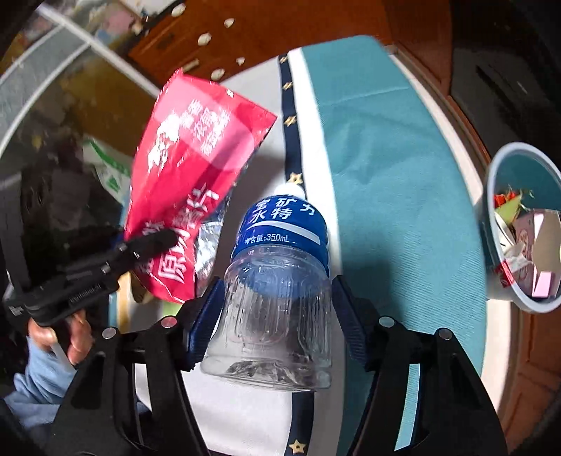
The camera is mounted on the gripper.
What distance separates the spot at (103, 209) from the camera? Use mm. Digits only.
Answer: 1117
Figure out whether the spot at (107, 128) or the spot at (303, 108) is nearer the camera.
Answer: spot at (303, 108)
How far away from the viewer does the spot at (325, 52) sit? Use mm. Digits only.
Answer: 254
